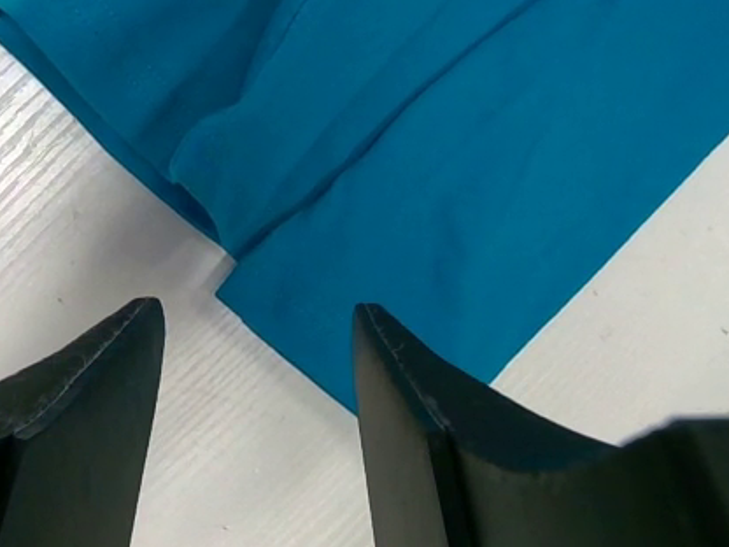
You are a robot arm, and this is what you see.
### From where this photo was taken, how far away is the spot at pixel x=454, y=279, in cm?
approx. 24.4cm

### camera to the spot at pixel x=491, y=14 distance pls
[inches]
approx. 9.1in

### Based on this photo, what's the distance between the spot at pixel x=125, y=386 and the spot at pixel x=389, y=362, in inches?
approx. 1.8in

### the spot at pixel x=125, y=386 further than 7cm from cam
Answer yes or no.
yes

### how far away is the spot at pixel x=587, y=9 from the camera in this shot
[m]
approx. 0.239m

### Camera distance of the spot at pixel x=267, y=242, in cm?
approx. 22.3cm

